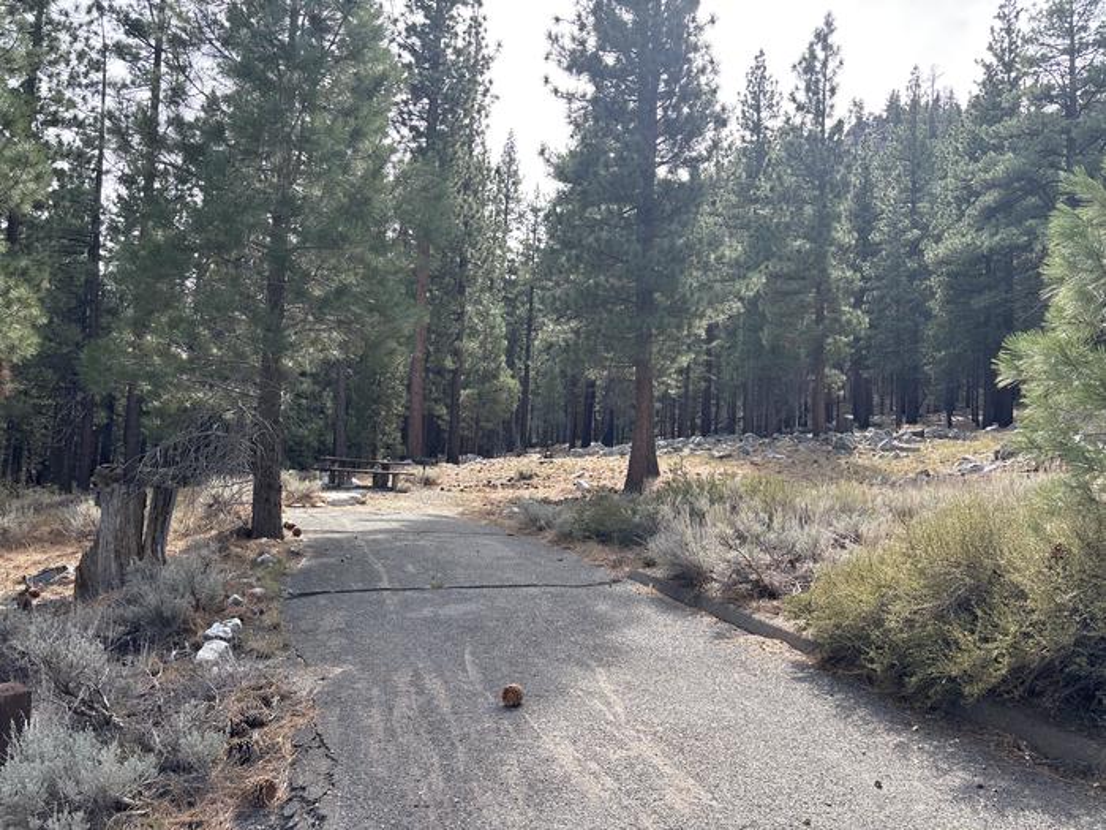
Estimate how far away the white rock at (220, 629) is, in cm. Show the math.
Edge pixels: (203, 634), (241, 627)
Real size ≈ 27.7 cm
Size in pixels = √((241 − 203)² + (634 − 627)²) = 39 px
Focal length ≈ 720 px
Distance = focal length × real size / size in pixels = 720 × 27.7 / 39 = 511.4 cm
